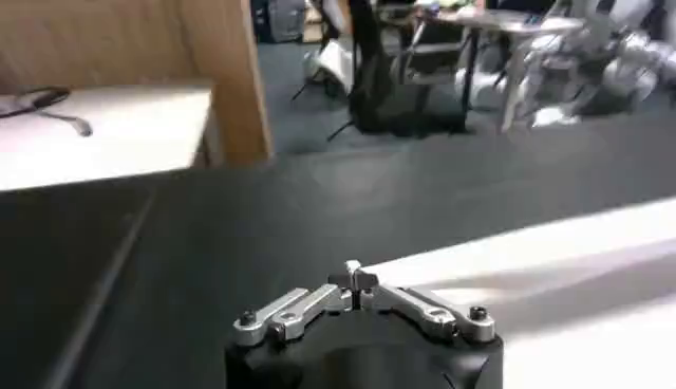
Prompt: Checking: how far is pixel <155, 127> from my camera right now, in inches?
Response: 29.1 inches

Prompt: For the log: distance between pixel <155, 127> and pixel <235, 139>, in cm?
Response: 38.8 centimetres

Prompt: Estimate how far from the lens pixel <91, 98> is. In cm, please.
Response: 94.7 centimetres

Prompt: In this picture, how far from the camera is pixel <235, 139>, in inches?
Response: 44.1 inches

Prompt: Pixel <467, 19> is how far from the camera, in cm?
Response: 175.1 centimetres

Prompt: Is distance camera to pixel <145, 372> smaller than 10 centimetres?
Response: no

